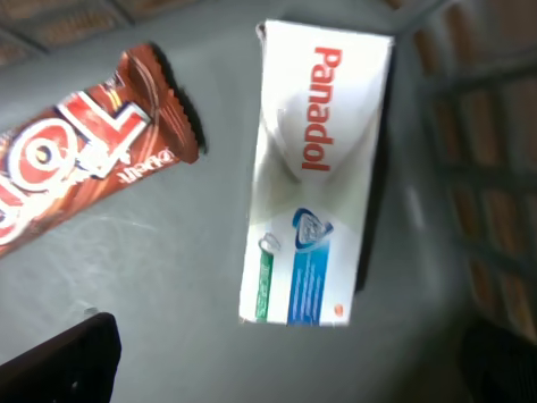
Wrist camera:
If the white medicine box at (312, 171) were picked up and set down at the brown chocolate bar at (45, 171), it would have traveled across the image to the left.
best vertical move in the frame to get away from the white medicine box at (312, 171): down
The vertical direction in the image that takes the gripper toward the brown chocolate bar at (45, 171) is up.
